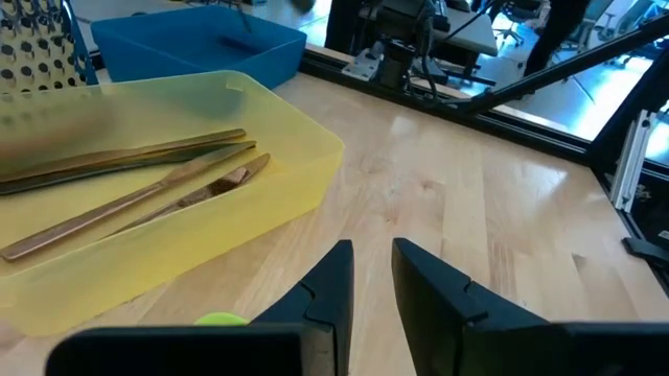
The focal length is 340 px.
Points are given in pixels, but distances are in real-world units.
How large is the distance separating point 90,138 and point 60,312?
19.0 centimetres

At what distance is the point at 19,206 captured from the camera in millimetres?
261

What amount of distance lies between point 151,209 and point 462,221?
0.993ft

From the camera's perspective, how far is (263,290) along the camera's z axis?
9.82 inches

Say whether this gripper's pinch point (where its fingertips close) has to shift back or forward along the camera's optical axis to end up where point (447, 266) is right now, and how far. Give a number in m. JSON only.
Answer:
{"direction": "back", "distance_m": 0.027}

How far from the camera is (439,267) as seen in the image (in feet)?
0.268

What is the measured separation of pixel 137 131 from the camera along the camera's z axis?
344mm

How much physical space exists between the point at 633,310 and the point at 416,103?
15.83 inches

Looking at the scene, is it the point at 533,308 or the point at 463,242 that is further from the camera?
the point at 463,242

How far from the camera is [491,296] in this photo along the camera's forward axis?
6.8cm

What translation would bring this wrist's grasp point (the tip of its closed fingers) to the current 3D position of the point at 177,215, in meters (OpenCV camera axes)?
(-0.107, -0.004, 0.095)

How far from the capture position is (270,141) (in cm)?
37.8

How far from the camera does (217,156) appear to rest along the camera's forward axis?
1.171 ft

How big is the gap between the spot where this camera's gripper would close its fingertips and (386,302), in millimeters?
169

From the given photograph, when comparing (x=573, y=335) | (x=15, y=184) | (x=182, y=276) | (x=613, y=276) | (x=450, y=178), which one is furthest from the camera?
(x=450, y=178)

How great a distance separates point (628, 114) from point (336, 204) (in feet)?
1.544

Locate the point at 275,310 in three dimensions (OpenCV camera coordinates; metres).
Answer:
(-0.012, 0.022, 0.063)

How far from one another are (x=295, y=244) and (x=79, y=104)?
22.7 centimetres

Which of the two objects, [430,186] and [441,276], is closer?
[441,276]

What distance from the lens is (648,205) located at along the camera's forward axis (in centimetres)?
54.5

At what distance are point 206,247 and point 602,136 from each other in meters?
0.595

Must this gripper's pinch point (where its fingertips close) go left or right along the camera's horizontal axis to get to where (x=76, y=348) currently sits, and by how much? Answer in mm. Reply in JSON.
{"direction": "left", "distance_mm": 38}

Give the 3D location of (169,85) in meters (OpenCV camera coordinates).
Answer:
(-0.170, -0.108, 0.342)

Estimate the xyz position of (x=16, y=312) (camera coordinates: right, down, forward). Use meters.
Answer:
(-0.162, 0.061, 0.170)

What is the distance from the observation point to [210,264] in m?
0.257

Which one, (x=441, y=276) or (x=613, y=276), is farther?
(x=613, y=276)

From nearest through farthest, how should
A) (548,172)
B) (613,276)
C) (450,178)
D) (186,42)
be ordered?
(613,276)
(450,178)
(548,172)
(186,42)
